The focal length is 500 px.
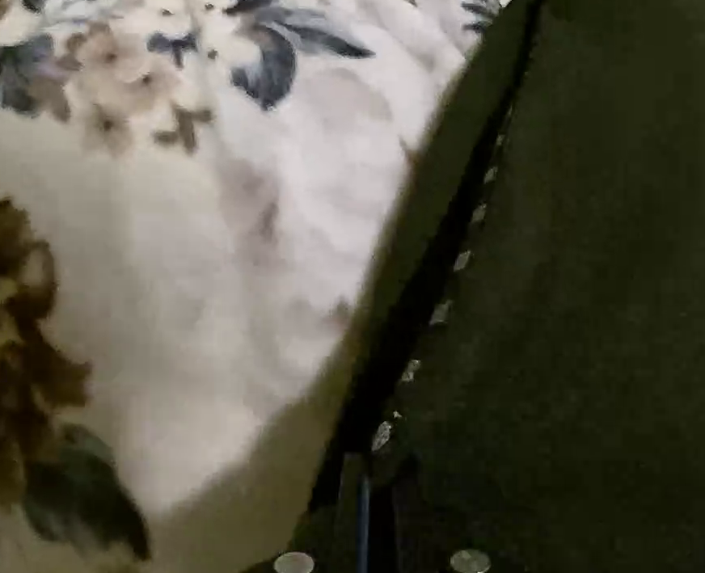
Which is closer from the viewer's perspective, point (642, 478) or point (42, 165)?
point (642, 478)

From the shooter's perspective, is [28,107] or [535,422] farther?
[28,107]

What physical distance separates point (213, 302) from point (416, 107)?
11.3cm

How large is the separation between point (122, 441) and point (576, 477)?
0.163m

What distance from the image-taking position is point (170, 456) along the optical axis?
0.550 ft

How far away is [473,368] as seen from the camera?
14.7 centimetres

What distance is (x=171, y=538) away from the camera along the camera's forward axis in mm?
159

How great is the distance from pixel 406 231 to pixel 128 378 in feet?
0.388

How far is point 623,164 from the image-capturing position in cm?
16.1

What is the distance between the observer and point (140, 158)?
0.183 metres

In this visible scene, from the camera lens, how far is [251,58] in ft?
0.645

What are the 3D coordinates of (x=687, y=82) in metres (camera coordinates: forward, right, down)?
(0.161, 0.138, -0.090)

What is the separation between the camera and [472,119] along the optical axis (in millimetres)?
196

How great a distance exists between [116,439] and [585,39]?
0.860 feet

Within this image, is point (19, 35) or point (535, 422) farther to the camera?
point (19, 35)

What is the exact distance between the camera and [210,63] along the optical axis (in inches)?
7.69

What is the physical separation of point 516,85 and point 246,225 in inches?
5.26

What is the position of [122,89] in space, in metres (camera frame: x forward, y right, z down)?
(0.189, -0.100, -0.088)

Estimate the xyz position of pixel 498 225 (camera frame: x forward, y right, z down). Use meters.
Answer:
(0.165, 0.050, -0.022)

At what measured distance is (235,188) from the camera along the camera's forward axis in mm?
183

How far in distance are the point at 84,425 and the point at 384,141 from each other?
0.536 ft
